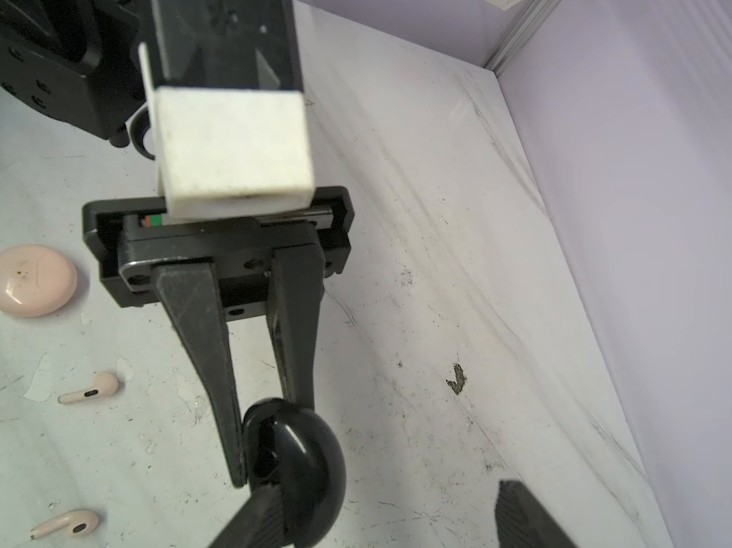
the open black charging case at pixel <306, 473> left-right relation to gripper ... left
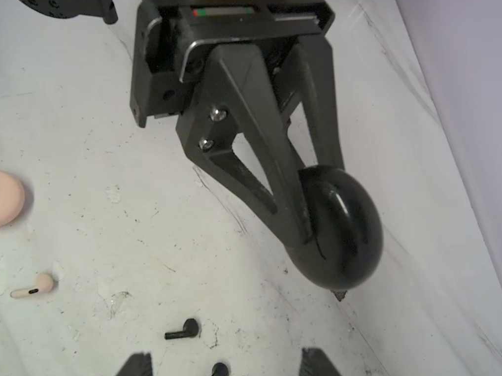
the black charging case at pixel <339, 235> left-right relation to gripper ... right
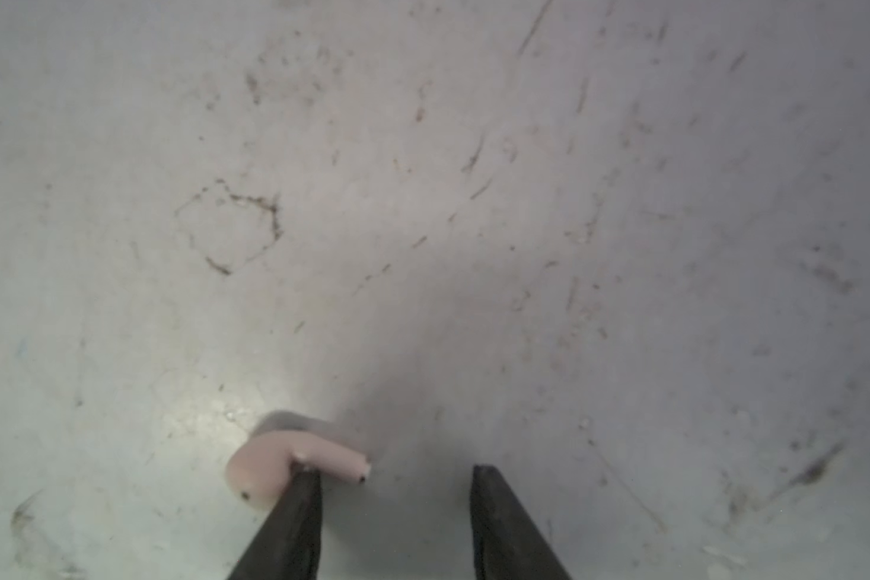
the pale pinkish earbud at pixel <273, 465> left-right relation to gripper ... left
